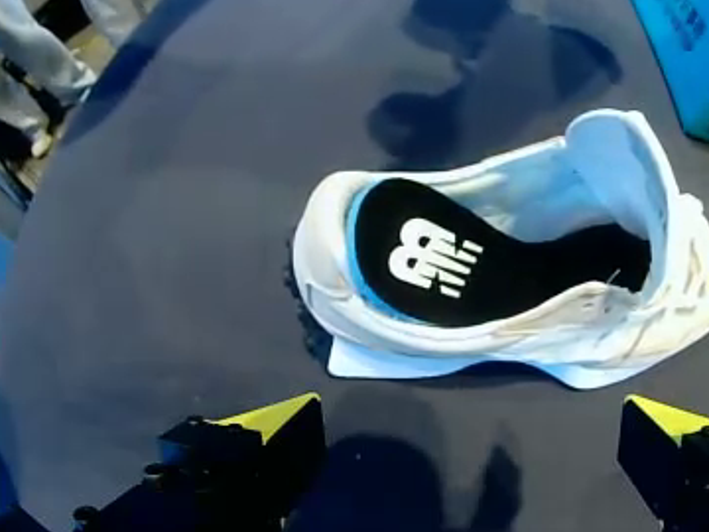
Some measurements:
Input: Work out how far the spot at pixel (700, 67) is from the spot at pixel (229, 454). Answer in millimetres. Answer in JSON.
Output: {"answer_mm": 464}
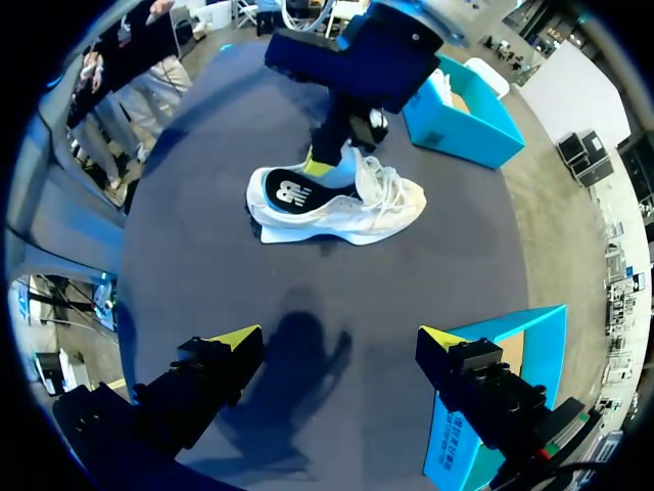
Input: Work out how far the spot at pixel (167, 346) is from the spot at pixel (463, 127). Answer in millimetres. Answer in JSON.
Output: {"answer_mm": 725}
